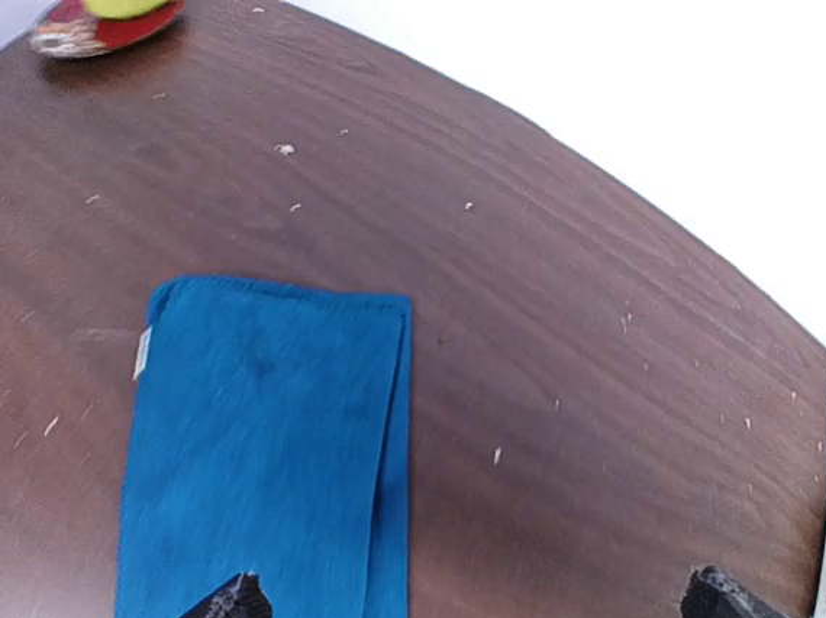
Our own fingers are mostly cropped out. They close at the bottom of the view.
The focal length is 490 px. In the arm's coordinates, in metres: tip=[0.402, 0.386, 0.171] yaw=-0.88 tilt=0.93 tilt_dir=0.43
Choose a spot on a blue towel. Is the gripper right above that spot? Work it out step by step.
Blue towel: pixel (268, 469)
Going straight down, the gripper lands at: (379, 589)
Gap right in the image ≈ -0.059 m
Gap up in the image ≈ 0.055 m
Image right, in the arm's axes = (cos(yaw), sin(yaw)) = (cos(-0.88), sin(-0.88)) = (0.637, -0.771)
Image up, in the arm's axes = (-sin(yaw), cos(yaw)) = (0.771, 0.637)
Move = gap right × image right + gap up × image up = -0.059 × (0.637, -0.771) + 0.055 × (0.771, 0.637) = (0.005, 0.081) m
Target = tip + move = (0.402, 0.386) + (0.005, 0.081) = (0.407, 0.467) m
Length of the move = √(0.005² + 0.081²) = 0.081 m
Lined up (within 0.02 m)? 0.081 ≥ 0.02, so no
